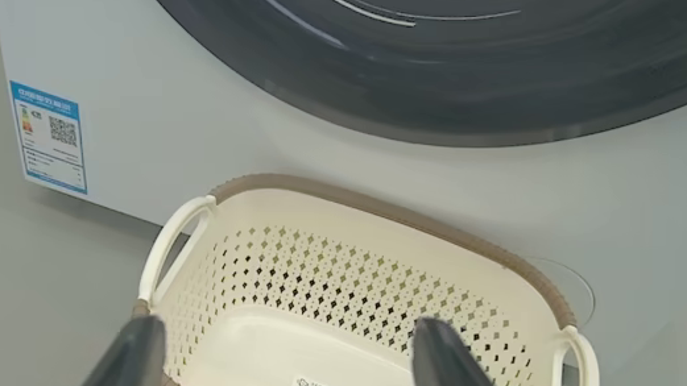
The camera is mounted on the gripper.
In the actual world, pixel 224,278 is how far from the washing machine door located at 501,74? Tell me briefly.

~28 cm

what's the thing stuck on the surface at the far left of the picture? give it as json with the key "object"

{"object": "blue and white label with a qr code"}

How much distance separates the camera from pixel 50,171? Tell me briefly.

About 58 cm.

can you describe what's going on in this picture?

an empty cream-colored plastic basket with a brownish rim sits in front of a white appliance with a big dark round door, which looks like a washing machine. there's a blue and white sticker on the appliance's left side, and two blurry dark gripper fingers poke in at the bottom.

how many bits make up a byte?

eight bits

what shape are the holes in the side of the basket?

diamond-shaped

